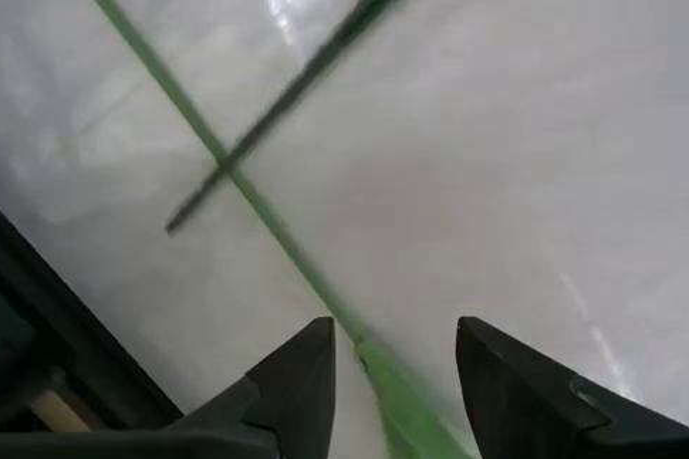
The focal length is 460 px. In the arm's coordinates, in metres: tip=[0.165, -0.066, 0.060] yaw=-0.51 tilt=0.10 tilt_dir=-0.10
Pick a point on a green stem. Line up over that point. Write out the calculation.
Green stem: pixel (276, 230)
Going straight down, the gripper lands at: (361, 245)
Error right in the image ≈ -0.033 m
Error up in the image ≈ 0.007 m
Image right, in the arm's axes = (cos(yaw), sin(yaw)) = (cos(-0.51), sin(-0.51)) = (0.873, -0.488)
Image up, in the arm's axes = (-sin(yaw), cos(yaw)) = (0.488, 0.873)
Move = error right * image right + error up * image up = -0.033 * (0.873, -0.488) + 0.007 * (0.488, 0.873) = (-0.025, 0.022) m
Goal = tip + move = (0.165, -0.066) + (-0.025, 0.022) = (0.140, -0.044) m
Length of the move = sqrt((-0.025)^2 + 0.022^2) = 0.033 m
Lined up to begin with (within 0.02 m)? 0.033 >= 0.02, so no
